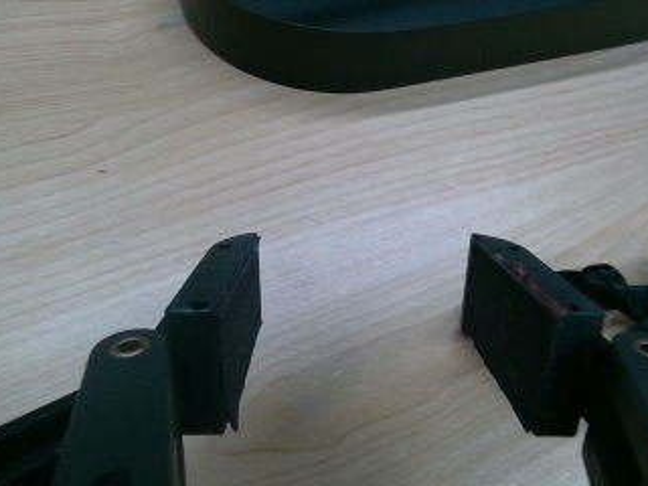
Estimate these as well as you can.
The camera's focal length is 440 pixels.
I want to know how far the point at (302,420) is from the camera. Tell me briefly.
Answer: Relative to the camera, the point at (302,420) sits at a depth of 0.124 meters.
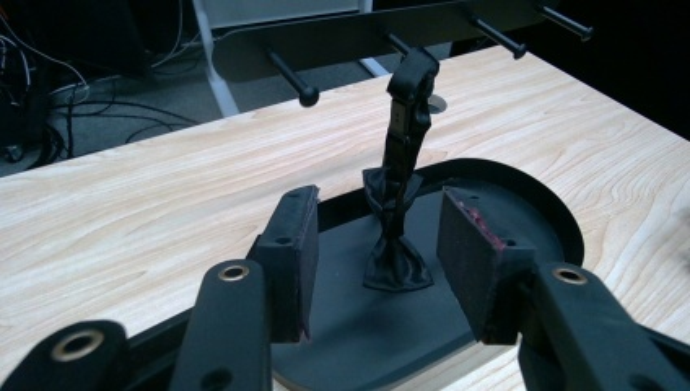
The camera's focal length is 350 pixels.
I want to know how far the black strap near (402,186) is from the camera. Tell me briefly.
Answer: Relative to the camera, the black strap near (402,186) sits at a depth of 0.231 meters.
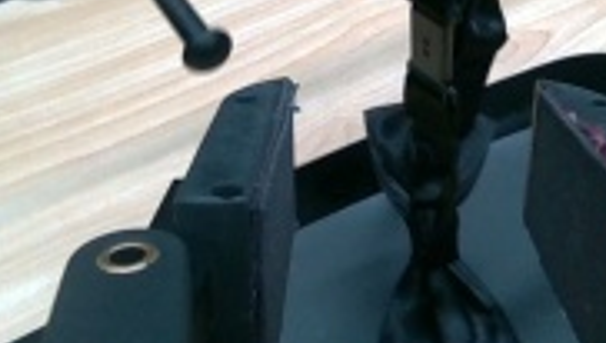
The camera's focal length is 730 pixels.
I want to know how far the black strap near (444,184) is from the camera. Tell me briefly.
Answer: Relative to the camera, the black strap near (444,184) sits at a depth of 0.199 meters.
